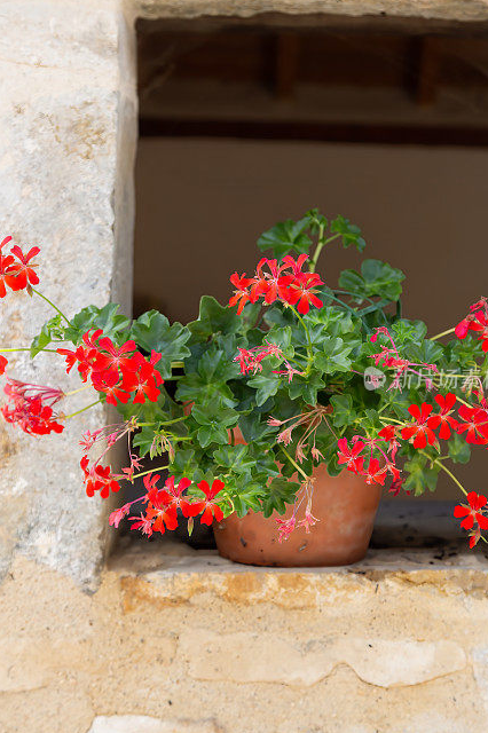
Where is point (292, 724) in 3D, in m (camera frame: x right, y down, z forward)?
(0.08, 0.56, 1.24)

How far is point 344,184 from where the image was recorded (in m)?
5.48

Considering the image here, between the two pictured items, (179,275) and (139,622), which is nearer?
(139,622)

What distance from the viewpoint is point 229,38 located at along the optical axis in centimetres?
442

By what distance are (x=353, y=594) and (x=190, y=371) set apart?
45 centimetres

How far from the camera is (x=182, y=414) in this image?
1246 mm

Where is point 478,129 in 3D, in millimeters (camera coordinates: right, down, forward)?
(1520, -1535, 5154)

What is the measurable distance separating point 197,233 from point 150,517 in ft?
15.8

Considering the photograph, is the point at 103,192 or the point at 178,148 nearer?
the point at 103,192

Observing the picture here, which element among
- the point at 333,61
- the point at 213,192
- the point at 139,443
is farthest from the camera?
the point at 213,192

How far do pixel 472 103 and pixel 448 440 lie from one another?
13.7ft

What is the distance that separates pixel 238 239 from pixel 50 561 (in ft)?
15.0

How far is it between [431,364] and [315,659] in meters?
0.50

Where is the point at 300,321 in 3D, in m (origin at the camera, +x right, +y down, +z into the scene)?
(0.08, -0.07, 1.17)

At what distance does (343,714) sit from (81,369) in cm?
69

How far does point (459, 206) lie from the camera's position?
5660 mm

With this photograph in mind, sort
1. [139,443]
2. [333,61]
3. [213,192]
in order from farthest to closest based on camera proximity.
[213,192], [333,61], [139,443]

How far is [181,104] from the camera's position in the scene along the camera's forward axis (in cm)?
500

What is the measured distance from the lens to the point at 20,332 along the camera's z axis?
51.3 inches

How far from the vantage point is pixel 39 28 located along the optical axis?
136 cm

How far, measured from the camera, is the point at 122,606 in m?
1.27

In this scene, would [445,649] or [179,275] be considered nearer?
[445,649]

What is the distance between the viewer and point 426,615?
1.28 m
